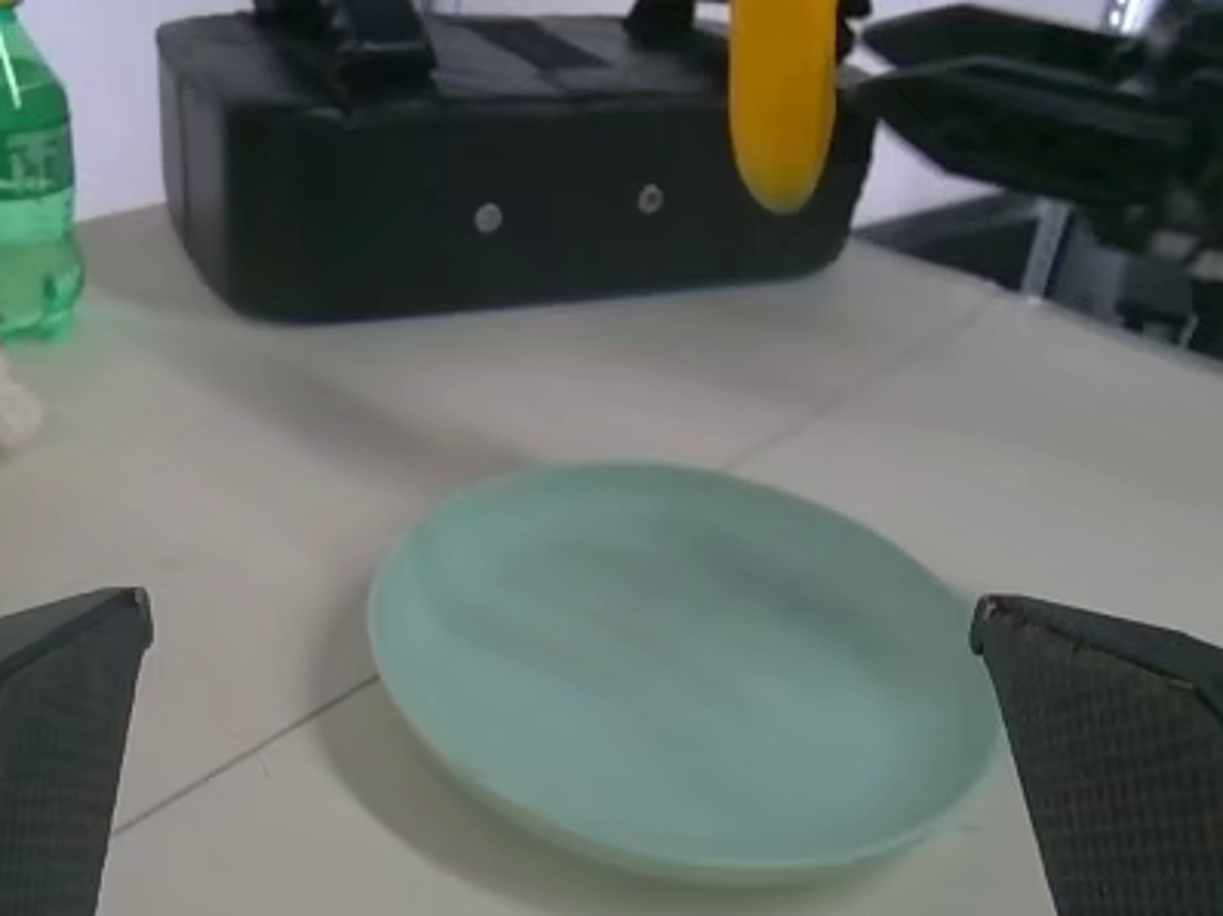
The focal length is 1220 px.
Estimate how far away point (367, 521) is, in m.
0.44
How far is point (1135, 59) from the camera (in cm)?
32.3
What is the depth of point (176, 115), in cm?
59.5
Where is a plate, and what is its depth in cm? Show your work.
Location: (683, 671)
Endpoints: (380, 579), (984, 768)
Apparent size = sqrt((984 - 380)**2 + (768 - 579)**2) = 633 px
Real size ~ 18.3 cm
Depth = focal length * real size / apparent size = 1220 * 18.3 / 633 = 35.3 cm
